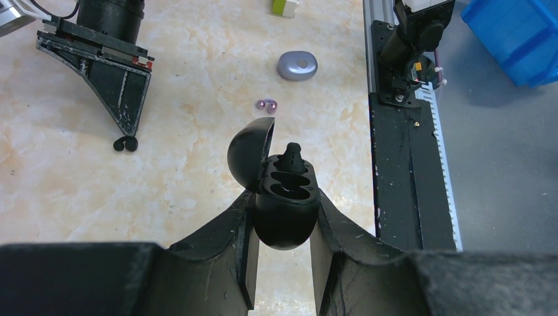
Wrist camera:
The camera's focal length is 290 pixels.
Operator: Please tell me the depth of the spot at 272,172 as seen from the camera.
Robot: 0.116 m.
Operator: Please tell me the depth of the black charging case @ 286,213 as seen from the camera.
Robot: 0.097 m.
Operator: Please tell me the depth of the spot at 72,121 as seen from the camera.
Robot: 0.348 m.
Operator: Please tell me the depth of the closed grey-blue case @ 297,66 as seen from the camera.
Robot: 0.439 m.
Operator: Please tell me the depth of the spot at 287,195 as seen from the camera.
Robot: 0.107 m.
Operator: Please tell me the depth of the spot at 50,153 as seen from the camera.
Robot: 0.328 m.
